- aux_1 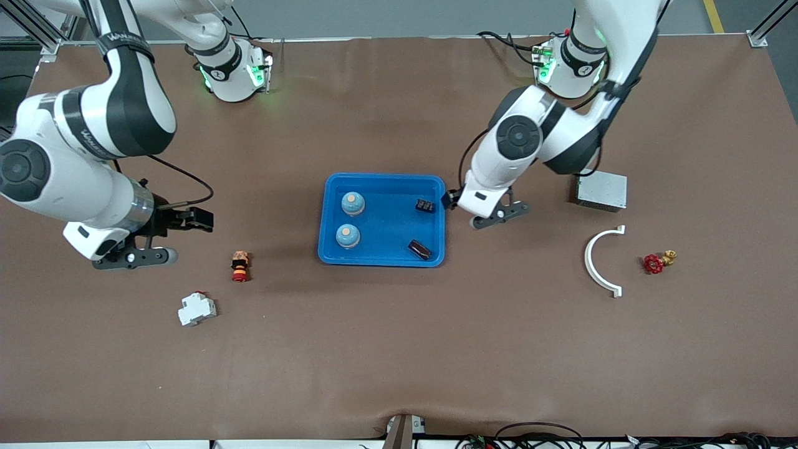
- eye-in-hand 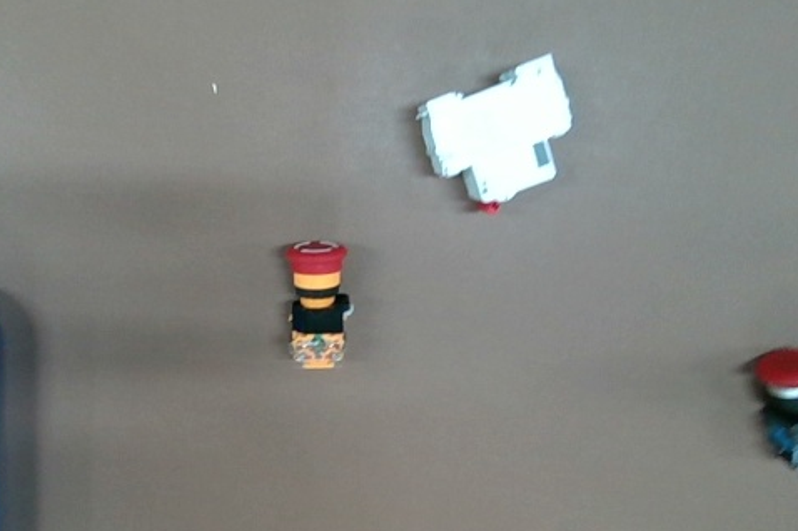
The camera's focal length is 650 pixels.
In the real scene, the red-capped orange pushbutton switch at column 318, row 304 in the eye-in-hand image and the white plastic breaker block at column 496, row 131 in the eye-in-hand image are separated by 5.7 in, point to point.
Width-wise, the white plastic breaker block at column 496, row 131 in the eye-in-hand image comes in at 3.3 in.
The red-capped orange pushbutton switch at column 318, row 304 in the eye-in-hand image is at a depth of 15.8 in.
